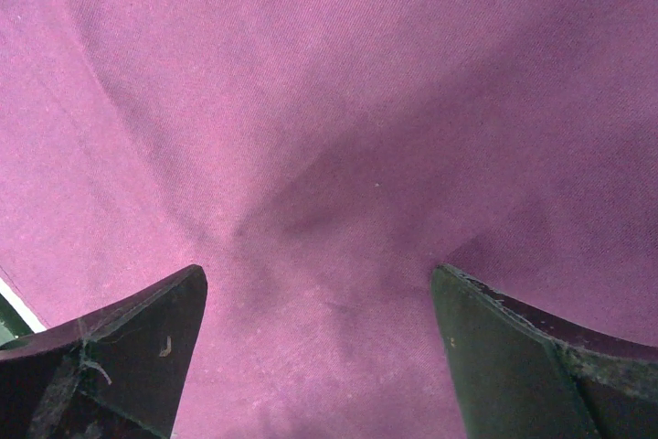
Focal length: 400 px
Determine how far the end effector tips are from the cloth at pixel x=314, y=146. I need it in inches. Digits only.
1.9
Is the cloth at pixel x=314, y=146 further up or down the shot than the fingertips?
up
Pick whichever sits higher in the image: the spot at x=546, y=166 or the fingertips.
the spot at x=546, y=166
